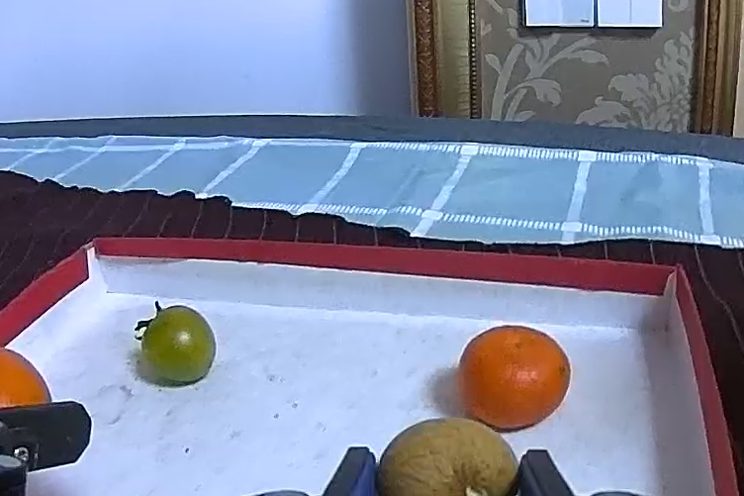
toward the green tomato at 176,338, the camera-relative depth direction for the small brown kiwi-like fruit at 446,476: farther
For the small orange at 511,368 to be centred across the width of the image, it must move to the left.
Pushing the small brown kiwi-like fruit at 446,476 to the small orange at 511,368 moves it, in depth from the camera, farther
